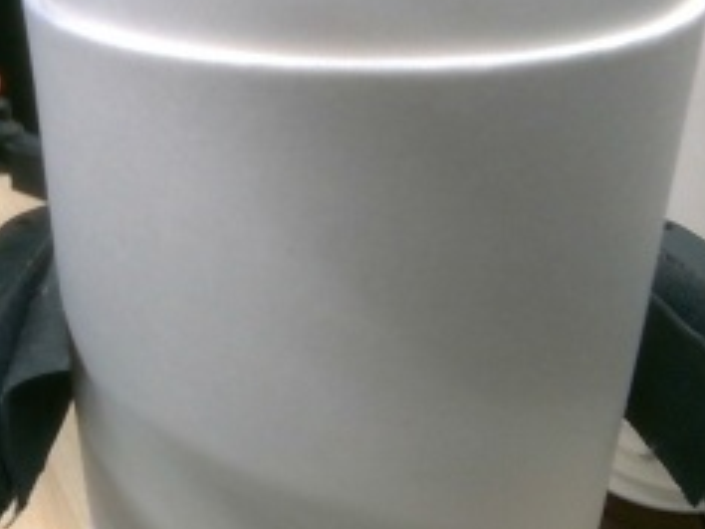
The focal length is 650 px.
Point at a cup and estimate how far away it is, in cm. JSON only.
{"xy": [371, 204], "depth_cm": 4.6}
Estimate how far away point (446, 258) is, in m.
0.049
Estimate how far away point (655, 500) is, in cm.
20.6
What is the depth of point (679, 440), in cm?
7.4
